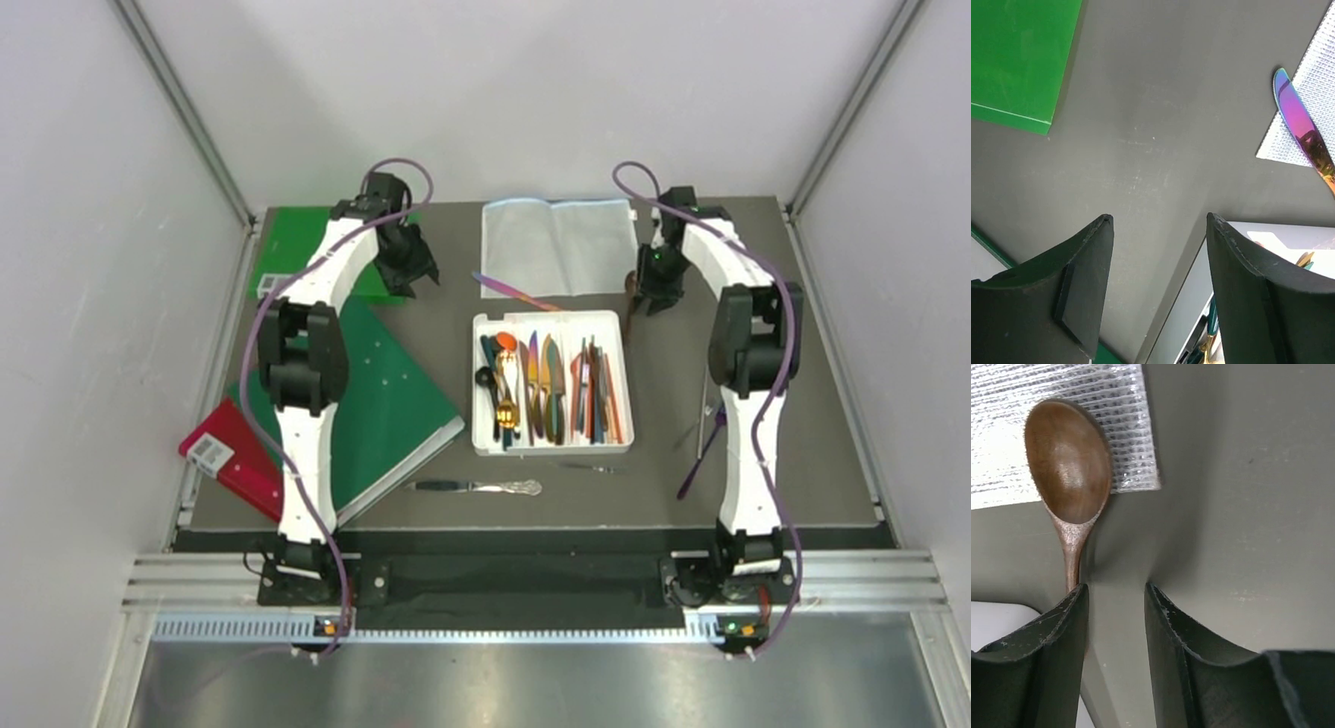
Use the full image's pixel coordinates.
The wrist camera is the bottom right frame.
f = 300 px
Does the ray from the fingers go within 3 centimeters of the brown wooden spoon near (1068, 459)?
no

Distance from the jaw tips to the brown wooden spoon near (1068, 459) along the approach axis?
1.3 centimeters

